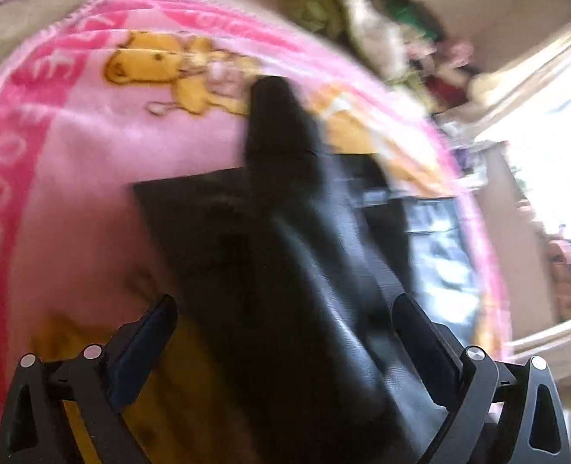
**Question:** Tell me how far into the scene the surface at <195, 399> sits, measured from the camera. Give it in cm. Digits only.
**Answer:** 14.5

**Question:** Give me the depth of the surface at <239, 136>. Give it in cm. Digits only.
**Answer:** 26.8

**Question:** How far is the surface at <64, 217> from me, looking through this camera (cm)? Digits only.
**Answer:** 13.9

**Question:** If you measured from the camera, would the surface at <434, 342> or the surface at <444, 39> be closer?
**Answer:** surface at <434, 342>

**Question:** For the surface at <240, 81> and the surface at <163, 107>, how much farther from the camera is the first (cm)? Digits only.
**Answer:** 8.3

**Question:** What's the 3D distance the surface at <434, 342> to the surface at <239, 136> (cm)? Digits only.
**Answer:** 25.9

